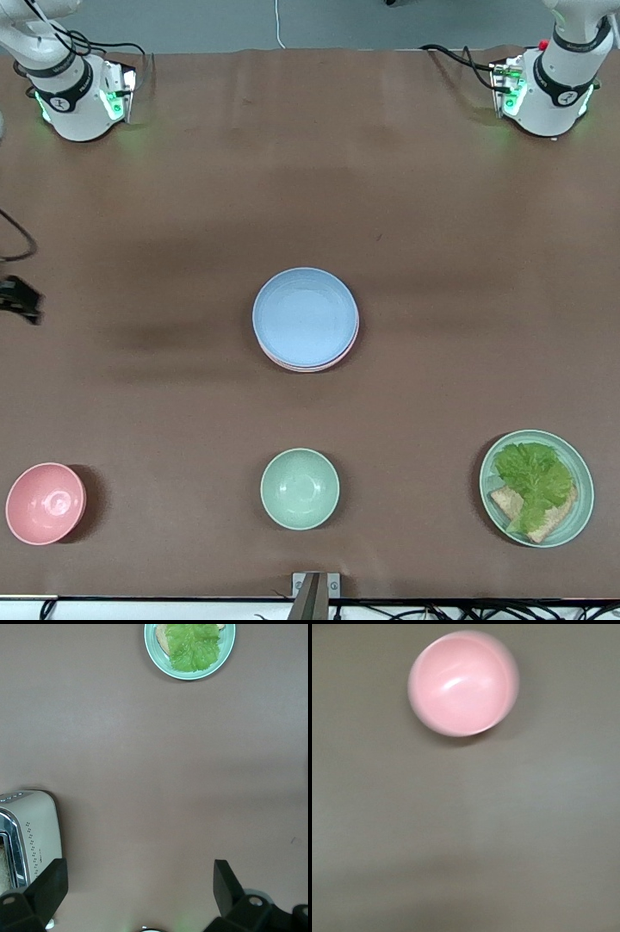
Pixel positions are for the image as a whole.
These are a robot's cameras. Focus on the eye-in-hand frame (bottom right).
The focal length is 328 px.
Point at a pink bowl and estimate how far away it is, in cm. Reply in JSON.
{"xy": [463, 683], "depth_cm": 47.6}
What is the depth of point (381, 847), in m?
0.511
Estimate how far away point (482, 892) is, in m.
0.513
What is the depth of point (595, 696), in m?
0.495
